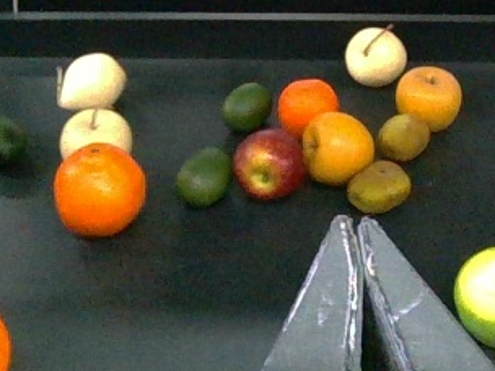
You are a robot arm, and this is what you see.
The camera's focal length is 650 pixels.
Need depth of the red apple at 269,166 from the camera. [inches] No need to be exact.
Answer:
28 inches
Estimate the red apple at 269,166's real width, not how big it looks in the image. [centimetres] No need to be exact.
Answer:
8 centimetres
